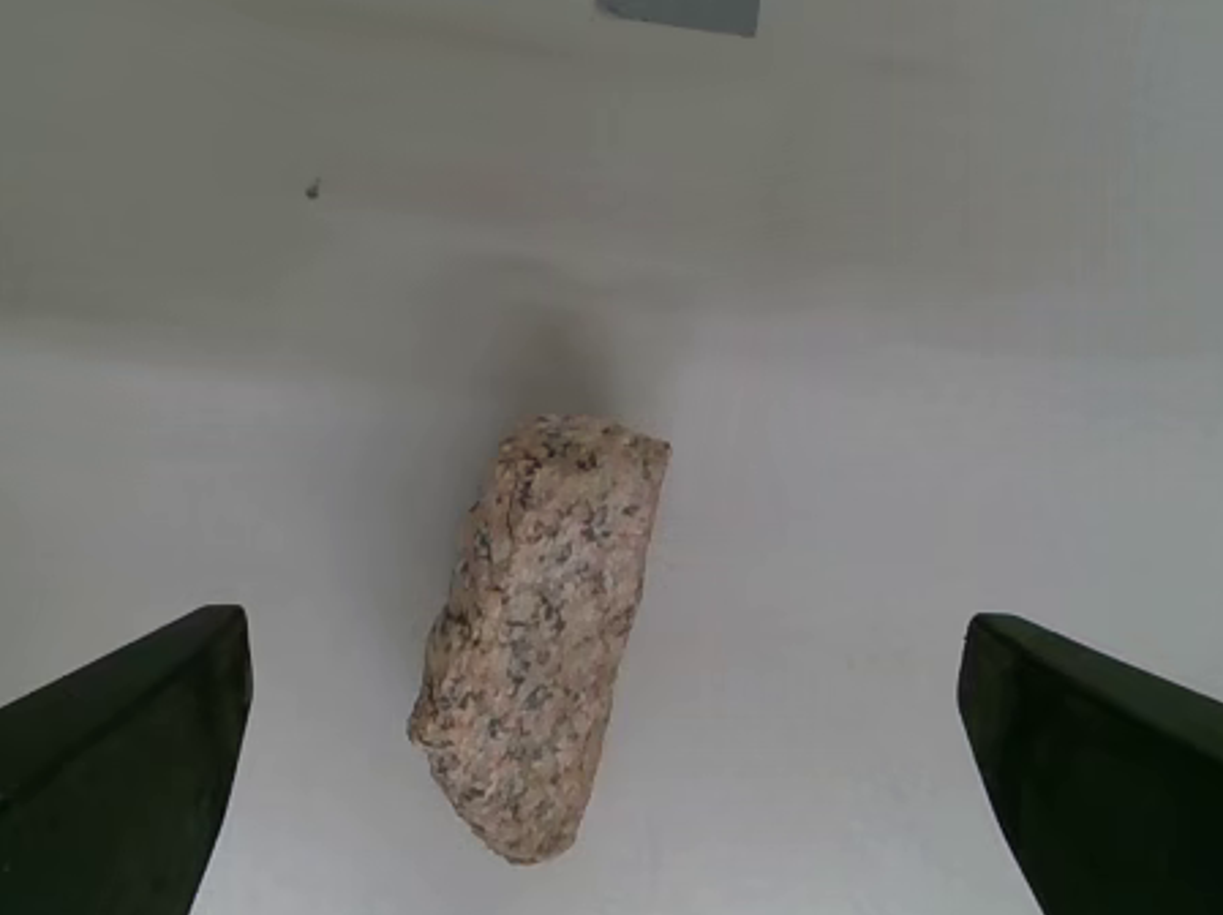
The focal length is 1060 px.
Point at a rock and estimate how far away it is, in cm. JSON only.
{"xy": [527, 646], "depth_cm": 13.4}
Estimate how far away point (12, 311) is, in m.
0.16
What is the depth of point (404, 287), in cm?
16.3
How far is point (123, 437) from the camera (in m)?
0.16
